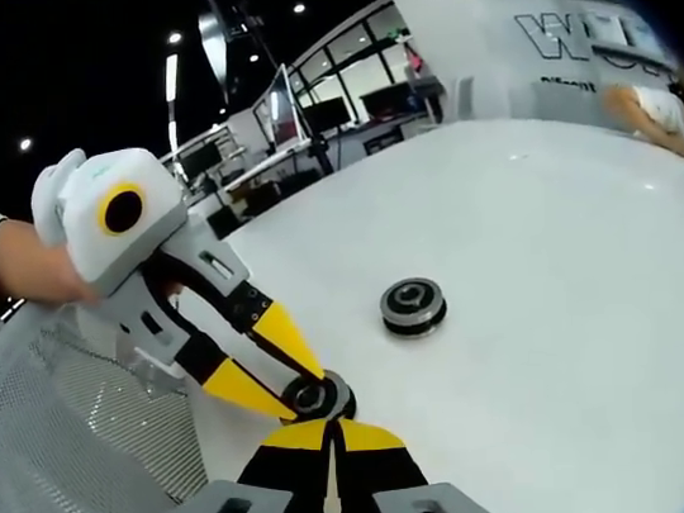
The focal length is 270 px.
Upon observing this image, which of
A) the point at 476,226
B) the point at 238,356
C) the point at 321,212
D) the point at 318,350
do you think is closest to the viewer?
the point at 318,350

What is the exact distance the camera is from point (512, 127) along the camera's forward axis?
0.662 meters

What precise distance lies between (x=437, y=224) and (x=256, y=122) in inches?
210.40

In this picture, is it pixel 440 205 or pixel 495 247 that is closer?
pixel 495 247

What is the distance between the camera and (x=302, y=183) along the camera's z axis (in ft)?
8.532

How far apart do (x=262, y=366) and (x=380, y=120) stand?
2424 mm

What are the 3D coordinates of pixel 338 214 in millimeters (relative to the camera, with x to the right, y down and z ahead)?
(-5, -65, 413)

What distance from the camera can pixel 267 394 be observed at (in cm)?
11.4

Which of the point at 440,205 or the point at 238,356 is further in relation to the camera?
the point at 440,205

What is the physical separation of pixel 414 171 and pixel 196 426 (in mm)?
507

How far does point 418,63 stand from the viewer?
75.46 inches

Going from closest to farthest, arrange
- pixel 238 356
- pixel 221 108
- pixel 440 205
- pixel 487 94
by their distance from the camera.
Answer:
1. pixel 238 356
2. pixel 440 205
3. pixel 487 94
4. pixel 221 108

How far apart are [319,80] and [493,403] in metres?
4.764

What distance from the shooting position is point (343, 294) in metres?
0.231

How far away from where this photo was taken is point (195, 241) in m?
0.139

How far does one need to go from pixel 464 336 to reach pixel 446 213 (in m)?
0.183

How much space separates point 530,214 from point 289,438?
29.1 centimetres

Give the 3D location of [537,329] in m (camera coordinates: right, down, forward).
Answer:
(0.120, 0.041, 0.127)

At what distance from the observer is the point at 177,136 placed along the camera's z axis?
12.719 ft

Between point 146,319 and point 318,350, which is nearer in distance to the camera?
point 146,319

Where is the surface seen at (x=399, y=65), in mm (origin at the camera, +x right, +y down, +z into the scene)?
(743, -2469, 2749)

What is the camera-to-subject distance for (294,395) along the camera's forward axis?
0.130 m

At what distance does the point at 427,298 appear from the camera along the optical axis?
0.530ft
